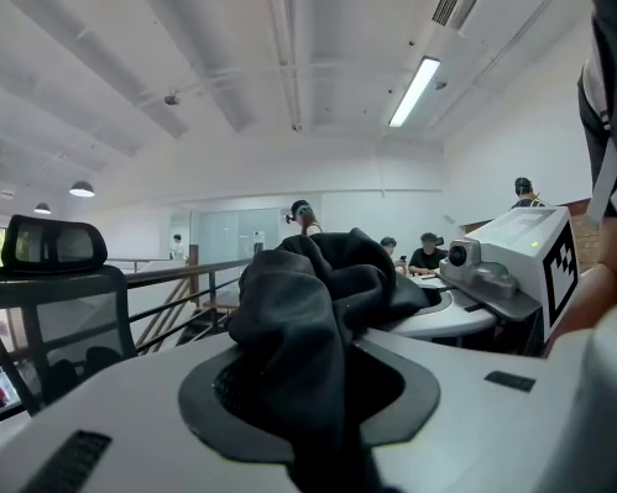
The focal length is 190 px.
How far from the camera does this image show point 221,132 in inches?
121.75

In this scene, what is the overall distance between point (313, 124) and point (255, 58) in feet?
5.251

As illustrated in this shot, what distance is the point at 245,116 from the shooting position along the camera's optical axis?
2.695 m

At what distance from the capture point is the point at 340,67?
174.0 centimetres

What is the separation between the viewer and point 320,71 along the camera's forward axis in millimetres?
1807

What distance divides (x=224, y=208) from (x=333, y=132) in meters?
3.334

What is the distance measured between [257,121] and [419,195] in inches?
128.33

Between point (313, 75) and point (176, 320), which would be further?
point (176, 320)

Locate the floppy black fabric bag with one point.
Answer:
[309,326]

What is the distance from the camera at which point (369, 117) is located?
2758 millimetres

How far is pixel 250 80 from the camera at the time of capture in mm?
1902

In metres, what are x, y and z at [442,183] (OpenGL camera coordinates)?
(2.579, 1.163, -3.035)

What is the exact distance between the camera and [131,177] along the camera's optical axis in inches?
124.33

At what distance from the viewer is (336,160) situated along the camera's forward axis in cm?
308.8

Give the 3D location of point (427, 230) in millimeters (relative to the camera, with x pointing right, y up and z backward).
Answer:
(2177, 262, -3102)

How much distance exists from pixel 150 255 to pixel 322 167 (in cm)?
398.7

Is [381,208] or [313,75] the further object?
[381,208]
